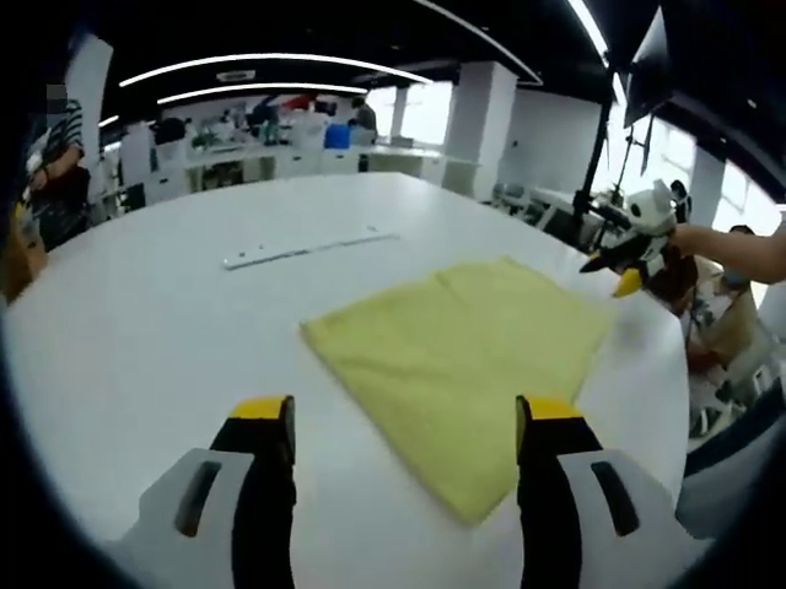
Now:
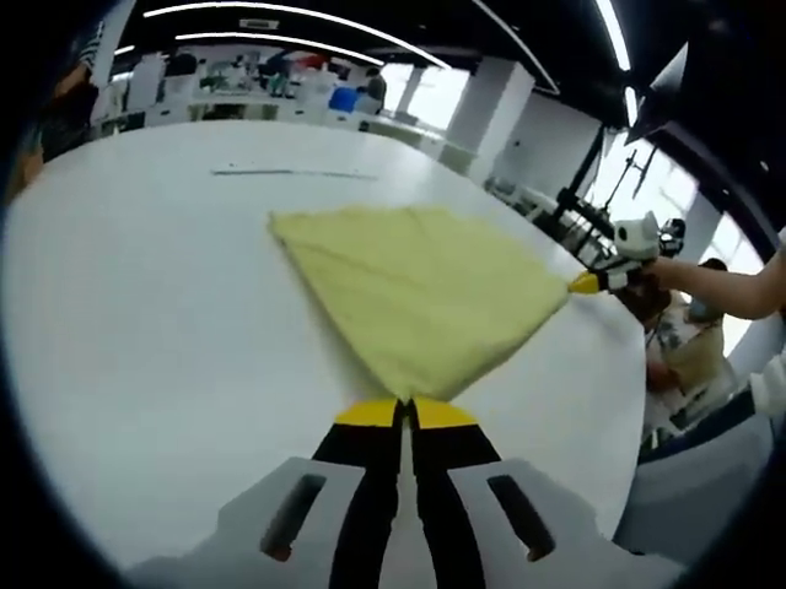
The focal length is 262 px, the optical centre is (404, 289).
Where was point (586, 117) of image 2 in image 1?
[573, 100]
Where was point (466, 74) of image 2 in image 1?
[449, 84]
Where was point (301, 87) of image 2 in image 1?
[293, 131]
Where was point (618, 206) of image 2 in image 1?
[628, 186]
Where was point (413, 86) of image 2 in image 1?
[400, 108]
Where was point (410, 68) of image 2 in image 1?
[394, 90]
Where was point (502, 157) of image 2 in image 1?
[504, 161]
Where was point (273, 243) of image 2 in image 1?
[314, 358]
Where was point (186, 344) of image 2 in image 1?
hidden
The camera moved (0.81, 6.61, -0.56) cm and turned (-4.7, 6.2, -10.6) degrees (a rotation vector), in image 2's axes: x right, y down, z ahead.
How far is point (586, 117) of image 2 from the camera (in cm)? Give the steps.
Match in image 1: (573, 100)
Lens distortion: too large to triangulate
Depth by eye ~ 297.4 cm
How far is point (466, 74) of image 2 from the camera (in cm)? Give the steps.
Match in image 1: (449, 84)
Lens distortion: too large to triangulate
Depth by eye ~ 372.8 cm
